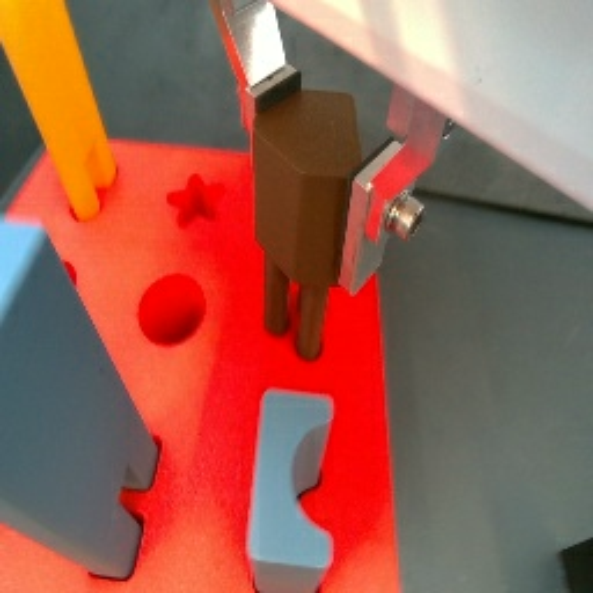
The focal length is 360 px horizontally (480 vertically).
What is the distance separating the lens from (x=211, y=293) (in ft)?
0.662

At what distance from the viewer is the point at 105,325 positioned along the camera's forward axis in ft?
0.620

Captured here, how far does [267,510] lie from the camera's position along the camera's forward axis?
10.4 cm

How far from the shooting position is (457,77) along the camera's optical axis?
70 mm

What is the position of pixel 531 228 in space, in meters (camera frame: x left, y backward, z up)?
(-0.211, -0.314, 0.046)

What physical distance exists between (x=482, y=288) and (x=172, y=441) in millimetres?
239

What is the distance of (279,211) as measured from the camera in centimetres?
12.8

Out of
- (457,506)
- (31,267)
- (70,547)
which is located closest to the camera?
(31,267)

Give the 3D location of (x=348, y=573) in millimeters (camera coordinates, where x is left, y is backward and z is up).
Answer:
(-23, -141, -80)

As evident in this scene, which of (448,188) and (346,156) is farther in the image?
(448,188)

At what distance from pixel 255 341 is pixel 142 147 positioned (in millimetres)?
152

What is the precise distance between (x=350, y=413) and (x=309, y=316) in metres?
0.042

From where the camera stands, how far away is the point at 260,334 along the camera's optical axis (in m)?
0.190

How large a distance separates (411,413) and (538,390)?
0.090m

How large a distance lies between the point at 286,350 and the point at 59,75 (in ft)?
0.524

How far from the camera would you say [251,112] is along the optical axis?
0.424 ft

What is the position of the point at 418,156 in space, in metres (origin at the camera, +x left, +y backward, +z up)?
(-0.037, -0.104, 0.031)

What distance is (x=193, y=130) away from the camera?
32.5 centimetres

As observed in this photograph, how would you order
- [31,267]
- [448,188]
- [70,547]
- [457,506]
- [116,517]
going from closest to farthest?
[31,267], [70,547], [116,517], [457,506], [448,188]

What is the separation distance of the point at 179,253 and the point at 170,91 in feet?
0.544

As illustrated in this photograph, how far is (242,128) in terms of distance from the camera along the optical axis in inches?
12.68

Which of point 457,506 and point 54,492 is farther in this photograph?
point 457,506

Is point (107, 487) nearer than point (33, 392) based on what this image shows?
No
